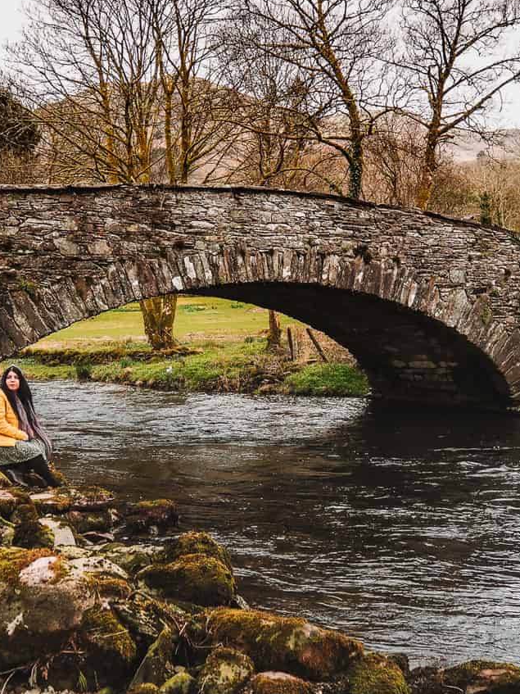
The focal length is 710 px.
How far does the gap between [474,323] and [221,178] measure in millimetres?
10055

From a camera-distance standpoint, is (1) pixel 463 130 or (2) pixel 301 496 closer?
(2) pixel 301 496

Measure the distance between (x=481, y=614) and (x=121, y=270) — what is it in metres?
7.50

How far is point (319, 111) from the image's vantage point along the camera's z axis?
1912 centimetres

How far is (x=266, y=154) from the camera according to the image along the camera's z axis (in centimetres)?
2166

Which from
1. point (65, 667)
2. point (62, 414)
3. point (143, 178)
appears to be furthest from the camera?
point (143, 178)

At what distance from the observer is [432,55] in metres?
20.3

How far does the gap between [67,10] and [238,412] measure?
39.3 feet

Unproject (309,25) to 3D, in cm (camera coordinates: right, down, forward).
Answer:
(133, -874, 1933)

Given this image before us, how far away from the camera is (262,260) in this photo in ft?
41.2

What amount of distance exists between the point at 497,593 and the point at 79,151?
18139 mm

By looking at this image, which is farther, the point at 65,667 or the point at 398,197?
the point at 398,197

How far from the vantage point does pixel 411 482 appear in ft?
35.8

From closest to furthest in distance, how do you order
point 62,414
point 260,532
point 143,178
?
point 260,532 → point 62,414 → point 143,178

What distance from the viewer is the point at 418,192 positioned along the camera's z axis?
20573 mm

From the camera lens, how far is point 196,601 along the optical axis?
4962 mm

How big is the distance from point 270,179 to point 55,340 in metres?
15.3

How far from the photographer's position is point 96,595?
403 cm

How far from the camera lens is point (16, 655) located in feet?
12.0

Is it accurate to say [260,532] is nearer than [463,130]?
Yes

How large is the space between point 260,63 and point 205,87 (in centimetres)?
183

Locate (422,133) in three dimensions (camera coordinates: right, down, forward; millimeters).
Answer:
(5730, -7510, 25217)

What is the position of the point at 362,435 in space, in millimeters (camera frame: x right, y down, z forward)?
(2105, 1821, 14817)
